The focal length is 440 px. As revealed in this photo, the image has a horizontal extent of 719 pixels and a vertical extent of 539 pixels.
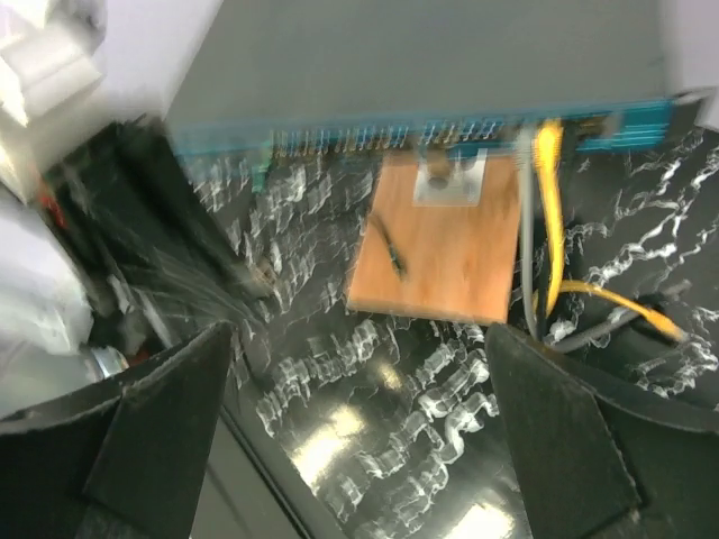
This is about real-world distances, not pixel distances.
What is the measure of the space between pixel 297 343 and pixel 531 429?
55.4 centimetres

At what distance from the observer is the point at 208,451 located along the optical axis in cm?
12.8

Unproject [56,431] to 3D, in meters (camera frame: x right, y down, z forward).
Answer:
(-0.046, 0.024, 0.065)

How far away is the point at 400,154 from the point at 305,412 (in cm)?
39.0

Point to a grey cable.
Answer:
[527,248]

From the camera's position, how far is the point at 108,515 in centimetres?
7.8

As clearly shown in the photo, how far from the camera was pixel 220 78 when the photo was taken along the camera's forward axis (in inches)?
17.24

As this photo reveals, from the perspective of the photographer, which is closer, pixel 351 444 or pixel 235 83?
pixel 235 83

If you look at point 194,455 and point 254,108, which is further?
point 254,108

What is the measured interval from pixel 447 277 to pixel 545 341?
0.15 m

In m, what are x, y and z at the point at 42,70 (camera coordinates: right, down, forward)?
(-0.118, -0.075, 0.160)

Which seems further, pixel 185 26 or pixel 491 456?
pixel 185 26

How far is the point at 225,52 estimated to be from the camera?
0.46 meters

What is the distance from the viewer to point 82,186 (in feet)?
0.65

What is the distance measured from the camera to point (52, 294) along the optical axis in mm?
557

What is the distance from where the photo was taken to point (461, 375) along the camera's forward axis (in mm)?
550

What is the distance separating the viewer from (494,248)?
592 millimetres

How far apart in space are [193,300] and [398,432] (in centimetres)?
37.1
